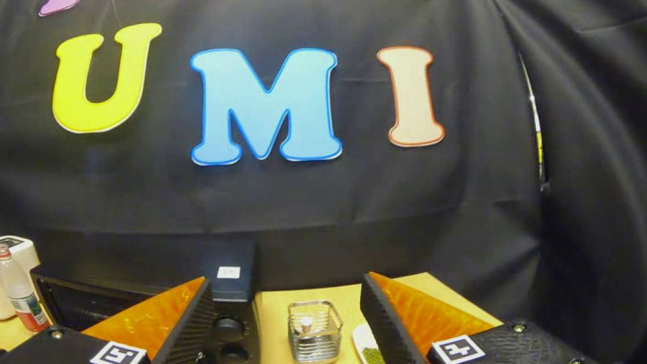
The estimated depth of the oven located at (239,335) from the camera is 30.3 centimetres.
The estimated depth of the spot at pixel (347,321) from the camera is 51.0 centimetres.
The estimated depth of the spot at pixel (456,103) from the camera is 73.4 centimetres.
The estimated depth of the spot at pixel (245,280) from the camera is 35.4 centimetres.
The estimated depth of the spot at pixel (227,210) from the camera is 63.9 centimetres.
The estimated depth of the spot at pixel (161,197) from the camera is 60.8 centimetres.
